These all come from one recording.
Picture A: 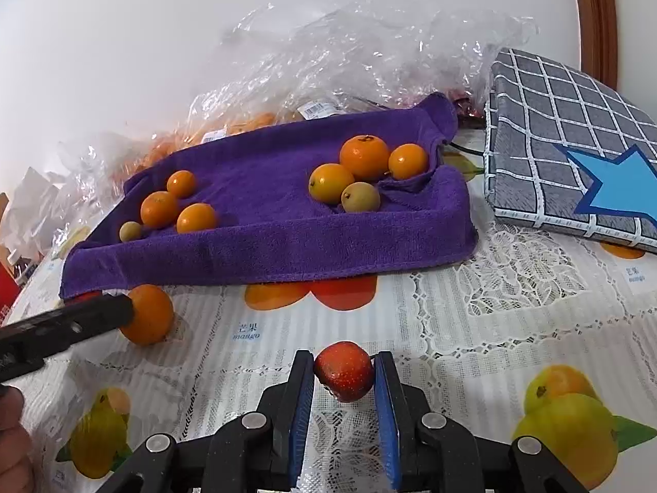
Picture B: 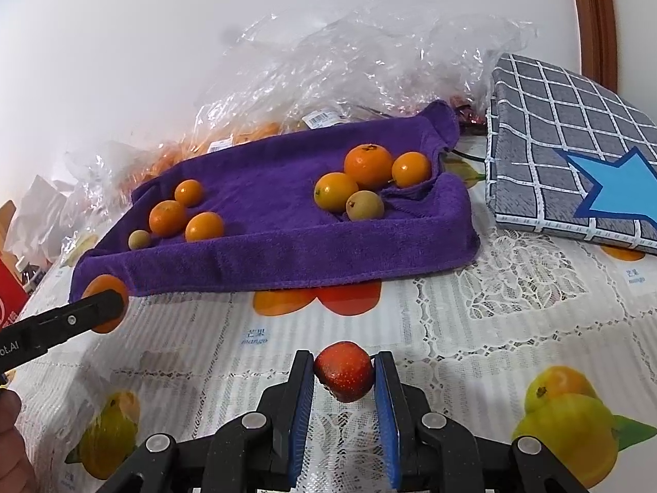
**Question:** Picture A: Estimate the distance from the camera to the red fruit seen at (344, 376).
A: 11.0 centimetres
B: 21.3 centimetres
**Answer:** A

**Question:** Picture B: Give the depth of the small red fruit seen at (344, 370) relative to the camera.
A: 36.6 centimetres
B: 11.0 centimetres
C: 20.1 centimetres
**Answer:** B

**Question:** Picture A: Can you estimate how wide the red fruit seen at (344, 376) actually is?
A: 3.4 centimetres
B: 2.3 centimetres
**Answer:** B

